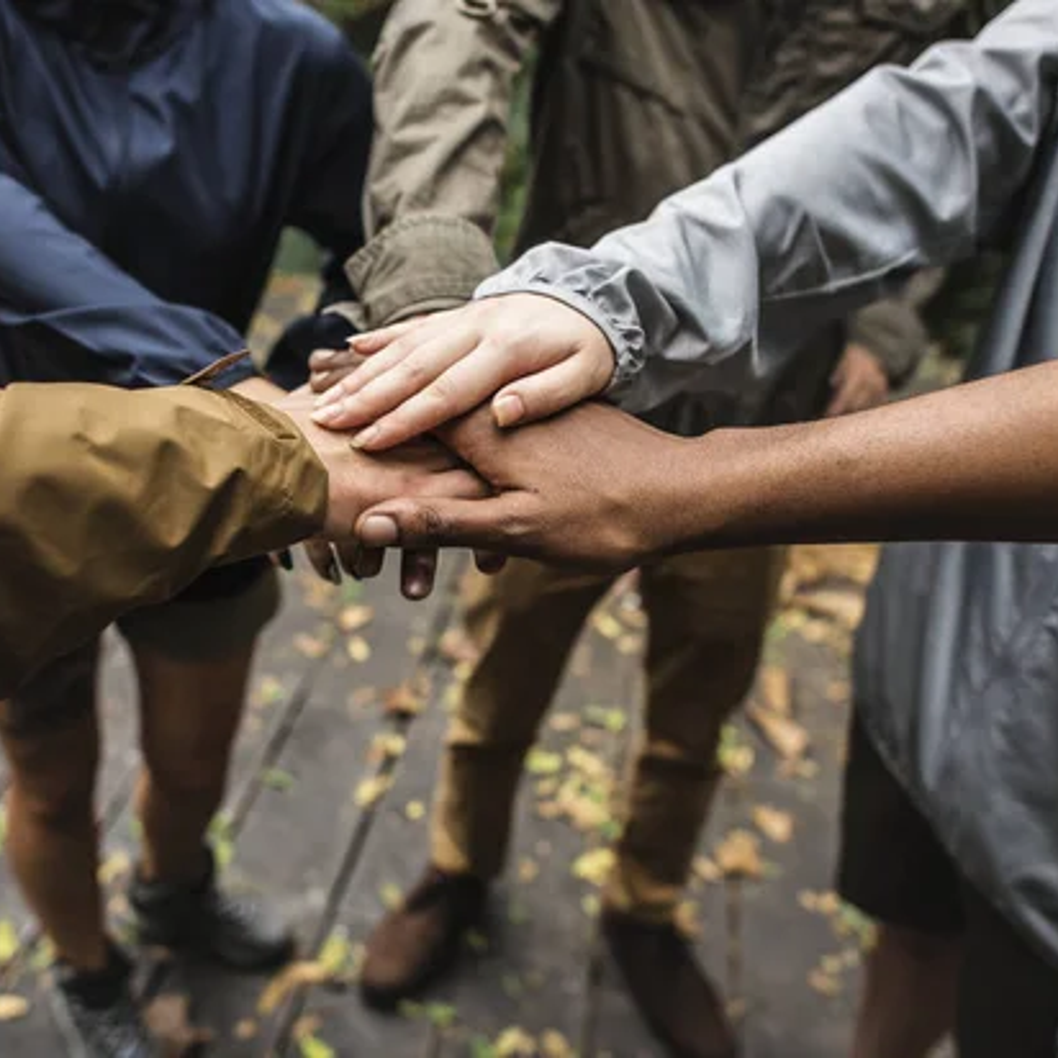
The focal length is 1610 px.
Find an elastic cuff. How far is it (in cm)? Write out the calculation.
Pixel: (419, 268)
Opposite edges: (358, 288), (491, 245)
Size in pixels = √((491 - 358)² + (288 - 245)²) = 140 px
Actual size ≈ 13.6 cm
Distance = focal length · actual size / size in pixels = 1610 · 13.6 / 140 = 156.4 cm
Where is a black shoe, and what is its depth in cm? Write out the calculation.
Pixel: (209, 923)
Opposite edges: (129, 897), (291, 948)
Size in pixels = √((291 - 129)² + (948 - 897)²) = 170 px
Actual size ≈ 22.3 cm
Distance = focal length · actual size / size in pixels = 1610 · 22.3 / 170 = 211.2 cm
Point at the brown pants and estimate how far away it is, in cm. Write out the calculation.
Pixel: (674, 710)
Opposite edges: (440, 869), (774, 550)
Size in pixels = √((774 - 440)² + (869 - 550)²) = 462 px
Actual size ≈ 56.5 cm
Distance = focal length · actual size / size in pixels = 1610 · 56.5 / 462 = 196.9 cm
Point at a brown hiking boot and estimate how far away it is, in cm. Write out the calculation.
Pixel: (419, 938)
Opposite edges: (365, 1002), (471, 876)
Size in pixels = √((471 - 365)² + (1002 - 876)²) = 165 px
Actual size ≈ 21.7 cm
Distance = focal length · actual size / size in pixels = 1610 · 21.7 / 165 = 211.7 cm
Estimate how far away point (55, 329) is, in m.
1.509
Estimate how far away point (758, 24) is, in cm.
167.8
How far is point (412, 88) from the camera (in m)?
1.621
